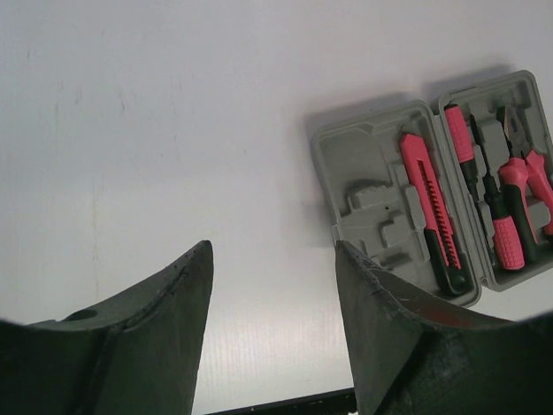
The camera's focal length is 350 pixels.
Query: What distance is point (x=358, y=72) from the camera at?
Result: about 13 inches
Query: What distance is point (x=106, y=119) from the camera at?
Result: about 11 inches
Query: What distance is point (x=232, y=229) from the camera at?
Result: about 12 inches
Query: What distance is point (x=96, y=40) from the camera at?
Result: about 11 inches
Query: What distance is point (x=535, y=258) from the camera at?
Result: about 14 inches
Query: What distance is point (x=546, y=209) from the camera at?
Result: about 14 inches
